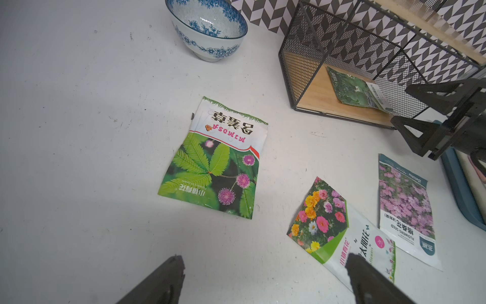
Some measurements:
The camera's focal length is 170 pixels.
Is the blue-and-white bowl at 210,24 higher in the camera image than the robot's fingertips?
Yes.
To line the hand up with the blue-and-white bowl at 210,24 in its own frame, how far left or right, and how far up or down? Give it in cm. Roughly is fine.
Move 8 cm to the left and 15 cm up.
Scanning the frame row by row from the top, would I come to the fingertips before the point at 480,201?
No.
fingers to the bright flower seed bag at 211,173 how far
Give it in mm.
It's 128 mm.
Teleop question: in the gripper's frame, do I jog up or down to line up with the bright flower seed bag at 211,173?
It's down.
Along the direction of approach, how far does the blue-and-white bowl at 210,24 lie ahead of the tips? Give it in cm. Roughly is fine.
Something like 31 cm.
